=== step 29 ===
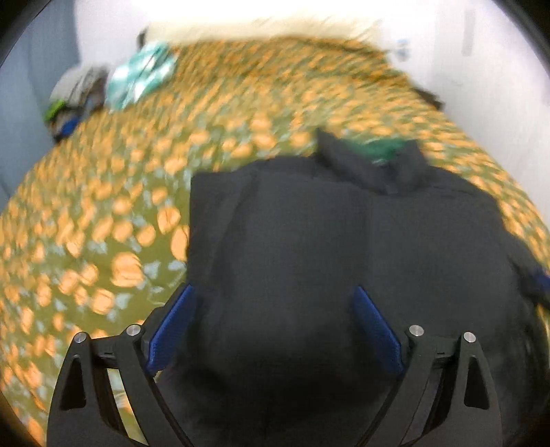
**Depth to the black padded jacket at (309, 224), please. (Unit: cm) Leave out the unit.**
20.9

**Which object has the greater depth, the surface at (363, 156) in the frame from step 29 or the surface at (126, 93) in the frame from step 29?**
surface at (126, 93) in the frame from step 29

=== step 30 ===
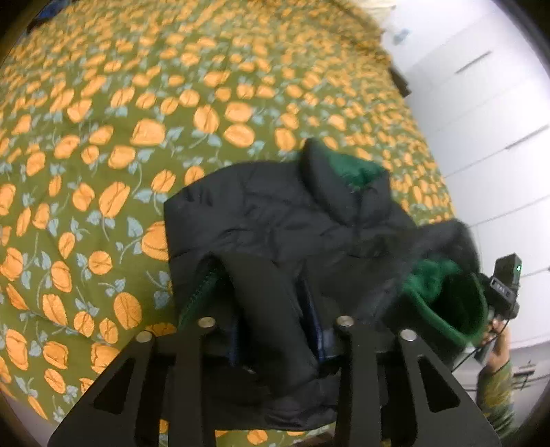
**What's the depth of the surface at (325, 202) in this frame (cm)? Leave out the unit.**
30.8

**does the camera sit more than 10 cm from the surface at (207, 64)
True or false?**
True

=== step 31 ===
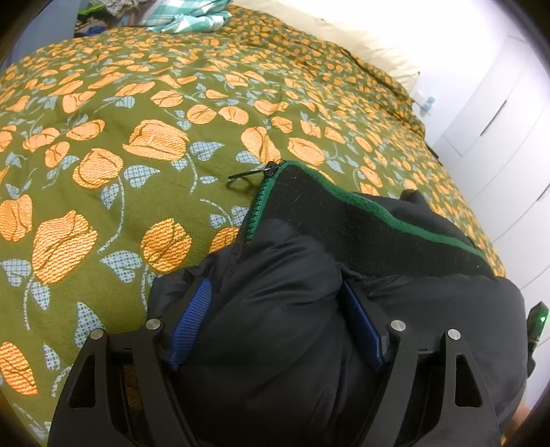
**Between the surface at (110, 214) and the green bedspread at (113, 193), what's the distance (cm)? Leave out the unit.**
1.5

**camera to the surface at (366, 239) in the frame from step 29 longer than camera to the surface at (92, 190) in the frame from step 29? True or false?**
False

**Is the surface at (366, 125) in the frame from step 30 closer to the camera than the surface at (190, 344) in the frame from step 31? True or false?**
False

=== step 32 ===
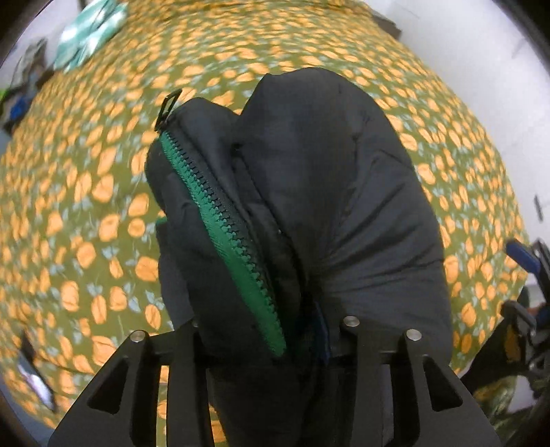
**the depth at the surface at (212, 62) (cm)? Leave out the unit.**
40.4

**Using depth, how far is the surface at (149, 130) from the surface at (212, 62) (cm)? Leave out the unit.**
26.0

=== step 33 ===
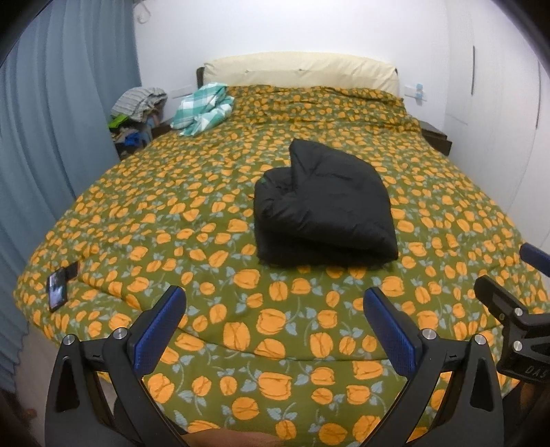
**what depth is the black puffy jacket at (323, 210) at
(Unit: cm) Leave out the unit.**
33.6

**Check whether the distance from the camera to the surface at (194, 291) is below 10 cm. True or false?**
False

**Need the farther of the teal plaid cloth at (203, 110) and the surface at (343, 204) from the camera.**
teal plaid cloth at (203, 110)

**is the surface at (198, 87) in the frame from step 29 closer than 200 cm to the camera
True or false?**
True

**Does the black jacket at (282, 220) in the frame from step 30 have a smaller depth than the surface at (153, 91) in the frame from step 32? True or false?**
True

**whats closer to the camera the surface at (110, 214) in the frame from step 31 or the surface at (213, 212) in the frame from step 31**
surface at (110, 214) in the frame from step 31

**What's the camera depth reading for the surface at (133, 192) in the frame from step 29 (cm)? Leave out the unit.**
28.8

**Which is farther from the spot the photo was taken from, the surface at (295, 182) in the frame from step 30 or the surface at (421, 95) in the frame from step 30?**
surface at (421, 95) in the frame from step 30

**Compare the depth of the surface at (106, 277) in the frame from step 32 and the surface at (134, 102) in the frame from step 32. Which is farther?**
surface at (134, 102) in the frame from step 32

